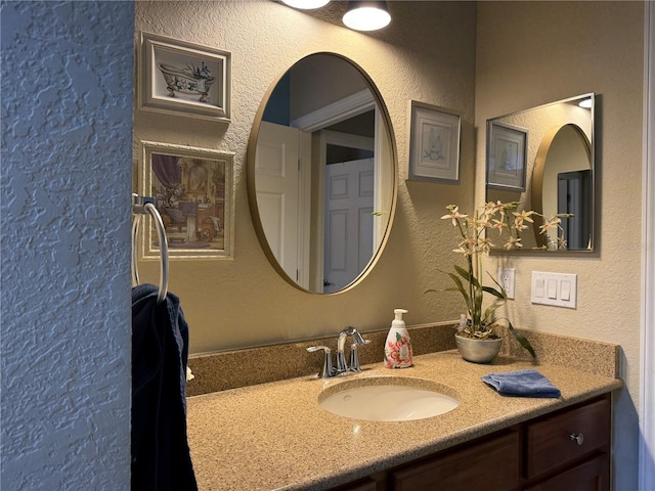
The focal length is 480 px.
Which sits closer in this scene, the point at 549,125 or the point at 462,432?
the point at 462,432

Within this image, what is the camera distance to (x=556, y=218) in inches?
63.3

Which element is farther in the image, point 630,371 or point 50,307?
point 630,371

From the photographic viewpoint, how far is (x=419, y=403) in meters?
1.43

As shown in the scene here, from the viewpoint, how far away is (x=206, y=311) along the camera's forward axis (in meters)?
1.30

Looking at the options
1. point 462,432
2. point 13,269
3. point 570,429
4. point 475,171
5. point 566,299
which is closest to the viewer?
point 13,269

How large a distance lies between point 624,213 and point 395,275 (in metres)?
0.73

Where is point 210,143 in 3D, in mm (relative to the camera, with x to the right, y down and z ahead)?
(-320, -278, 1300)

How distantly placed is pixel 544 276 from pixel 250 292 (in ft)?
3.34

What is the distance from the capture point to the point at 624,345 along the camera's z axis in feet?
4.77

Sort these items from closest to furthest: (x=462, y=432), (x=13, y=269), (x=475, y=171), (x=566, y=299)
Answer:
1. (x=13, y=269)
2. (x=462, y=432)
3. (x=566, y=299)
4. (x=475, y=171)

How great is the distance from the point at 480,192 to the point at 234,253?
1045 mm

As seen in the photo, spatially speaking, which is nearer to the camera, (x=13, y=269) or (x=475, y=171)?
(x=13, y=269)

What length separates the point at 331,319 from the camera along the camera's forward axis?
154cm

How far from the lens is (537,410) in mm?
1199

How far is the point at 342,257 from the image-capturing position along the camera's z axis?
1.56m

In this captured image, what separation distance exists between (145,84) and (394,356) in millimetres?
1067

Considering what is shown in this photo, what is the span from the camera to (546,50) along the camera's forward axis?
167cm

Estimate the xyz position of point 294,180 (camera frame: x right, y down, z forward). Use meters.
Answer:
(-0.10, -0.20, 1.45)

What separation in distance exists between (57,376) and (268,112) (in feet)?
3.48

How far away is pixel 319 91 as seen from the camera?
58.6 inches

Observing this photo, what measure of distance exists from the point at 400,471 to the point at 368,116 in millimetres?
1109

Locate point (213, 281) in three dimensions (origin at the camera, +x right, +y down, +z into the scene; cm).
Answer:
(-31, 10, 131)
